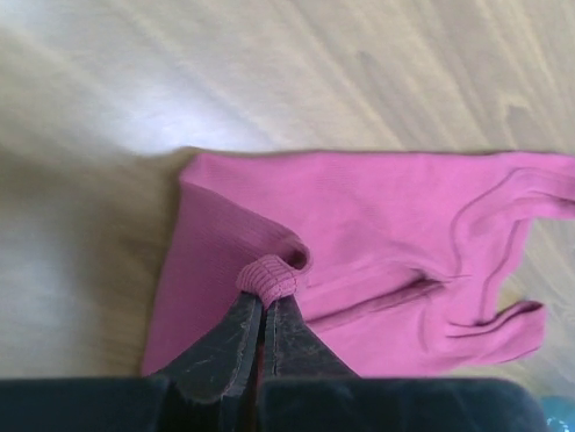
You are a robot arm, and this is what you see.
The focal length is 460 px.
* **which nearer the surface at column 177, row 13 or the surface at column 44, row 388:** The surface at column 44, row 388.
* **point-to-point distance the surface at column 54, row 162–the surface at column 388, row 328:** 253 millimeters.
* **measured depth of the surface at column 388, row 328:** 338 millimeters.
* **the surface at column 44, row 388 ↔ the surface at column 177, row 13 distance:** 189 millimeters.
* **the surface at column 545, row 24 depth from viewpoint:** 339 millimeters.
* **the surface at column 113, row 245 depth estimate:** 205 millimeters.
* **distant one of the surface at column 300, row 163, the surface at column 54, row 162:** The surface at column 300, row 163.
